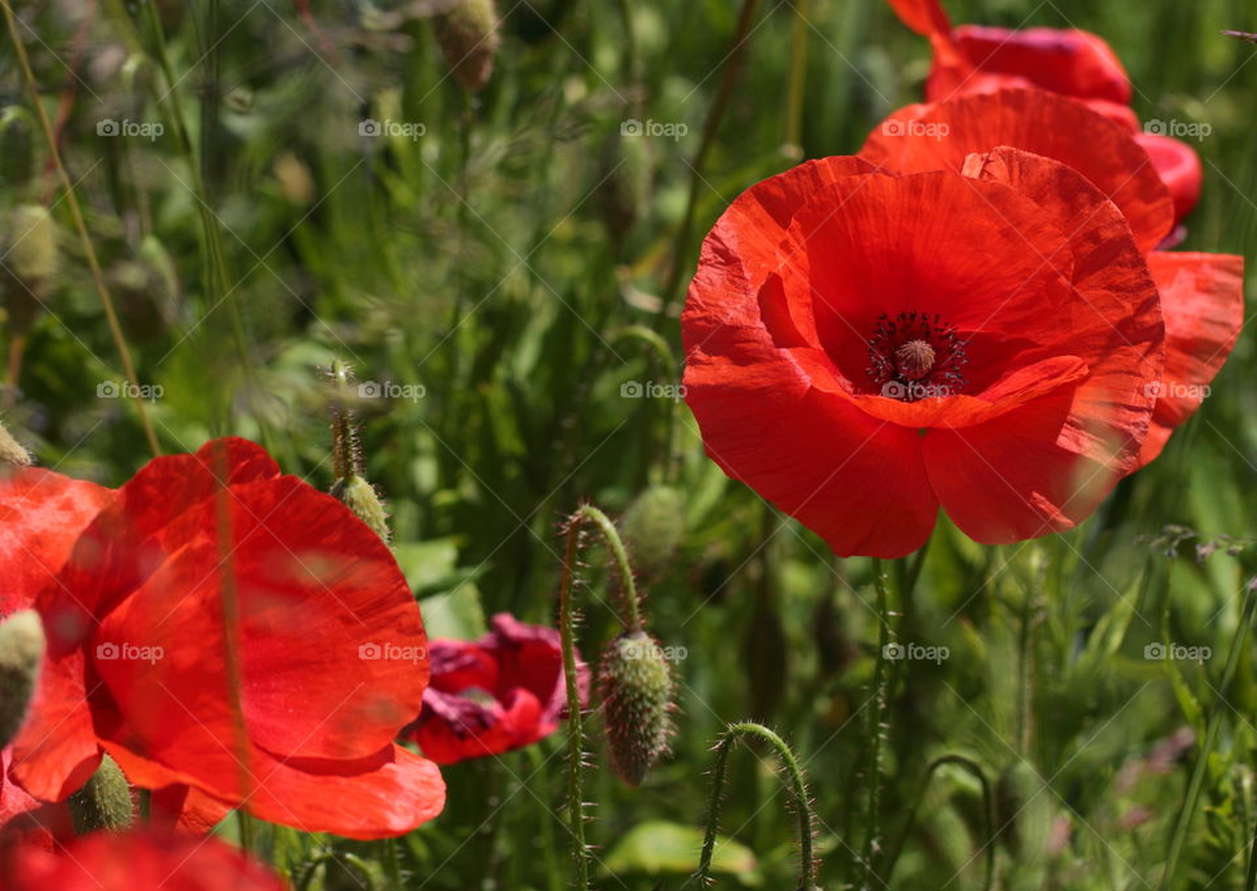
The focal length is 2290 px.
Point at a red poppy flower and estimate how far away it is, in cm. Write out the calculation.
Pixel: (922, 349)
Endpoints: (686, 346), (1162, 349)
Apparent size = sqrt((1162 - 686)**2 + (349 - 346)**2) = 476 px
Real size ~ 7.2 cm
Depth = focal length * real size / apparent size = 2290 * 7.2 / 476 = 34.6 cm
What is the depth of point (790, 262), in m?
0.35
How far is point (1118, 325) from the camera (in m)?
0.35
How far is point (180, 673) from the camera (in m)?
0.31
